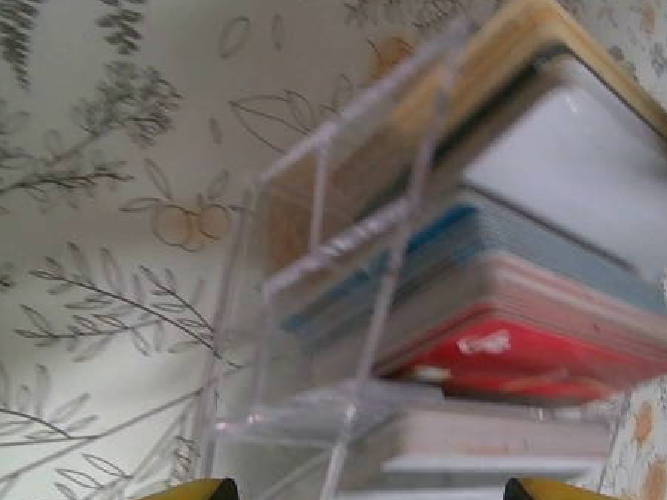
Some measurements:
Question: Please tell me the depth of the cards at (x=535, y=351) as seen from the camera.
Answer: About 11.6 centimetres.

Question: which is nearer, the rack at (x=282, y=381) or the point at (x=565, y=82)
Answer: The point at (x=565, y=82).

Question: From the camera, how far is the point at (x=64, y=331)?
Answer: About 12.0 centimetres.

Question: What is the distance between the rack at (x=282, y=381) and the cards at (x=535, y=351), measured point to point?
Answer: About 5.9 centimetres.

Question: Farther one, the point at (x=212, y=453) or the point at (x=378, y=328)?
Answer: The point at (x=212, y=453).

